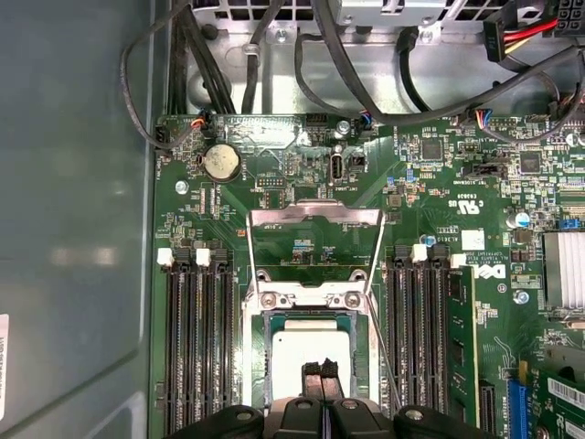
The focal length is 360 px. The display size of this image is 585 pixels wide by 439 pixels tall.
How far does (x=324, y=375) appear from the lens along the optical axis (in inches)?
5.49

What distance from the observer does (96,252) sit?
15.5 cm

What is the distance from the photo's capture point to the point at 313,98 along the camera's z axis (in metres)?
0.212

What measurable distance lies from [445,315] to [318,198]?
0.095 metres

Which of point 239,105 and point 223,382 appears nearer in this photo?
point 223,382

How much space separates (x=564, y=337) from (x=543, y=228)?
0.062 metres

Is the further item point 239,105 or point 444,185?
point 239,105

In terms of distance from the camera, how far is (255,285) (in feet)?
0.651

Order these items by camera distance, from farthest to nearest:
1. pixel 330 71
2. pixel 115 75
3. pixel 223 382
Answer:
pixel 330 71, pixel 223 382, pixel 115 75

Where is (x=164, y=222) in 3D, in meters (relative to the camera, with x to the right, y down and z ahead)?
(-0.073, -0.001, 0.209)

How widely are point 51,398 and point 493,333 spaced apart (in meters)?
0.213

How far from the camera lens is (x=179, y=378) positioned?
0.655ft

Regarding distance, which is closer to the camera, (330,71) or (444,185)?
(444,185)

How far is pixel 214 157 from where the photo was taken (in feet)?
0.676

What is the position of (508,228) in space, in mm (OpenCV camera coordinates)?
(126, 2, 208)

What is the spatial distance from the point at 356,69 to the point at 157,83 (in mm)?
124

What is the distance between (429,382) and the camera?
19.8 cm

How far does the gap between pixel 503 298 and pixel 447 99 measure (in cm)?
12.6

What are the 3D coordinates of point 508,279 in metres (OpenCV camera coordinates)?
(0.125, 0.031, 0.206)

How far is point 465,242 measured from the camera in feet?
0.679

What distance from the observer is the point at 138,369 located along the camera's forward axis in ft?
0.631

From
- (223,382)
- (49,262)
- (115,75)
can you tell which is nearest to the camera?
(49,262)

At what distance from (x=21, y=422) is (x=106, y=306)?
0.057 metres
